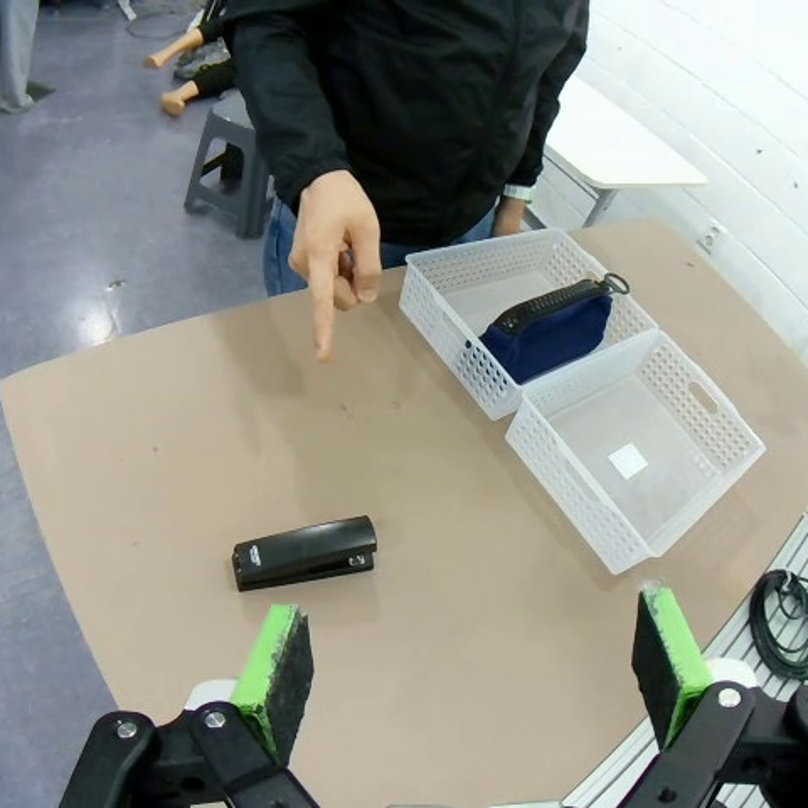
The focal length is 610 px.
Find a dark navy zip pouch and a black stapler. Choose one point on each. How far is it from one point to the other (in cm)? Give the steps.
Dark navy zip pouch: at (551, 329), depth ≈ 70.1 cm
Black stapler: at (302, 549), depth ≈ 46.5 cm
Difference in the image plane ≈ 32.2 cm
Depth difference = 70.1 - 46.5 = 23.6 cm
Distance = √(difference in the image plane² + depth difference²) = √(32.2² + 23.6²) = 39.9 cm
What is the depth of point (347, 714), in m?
0.443
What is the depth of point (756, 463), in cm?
81.4
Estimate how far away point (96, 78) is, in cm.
235.8
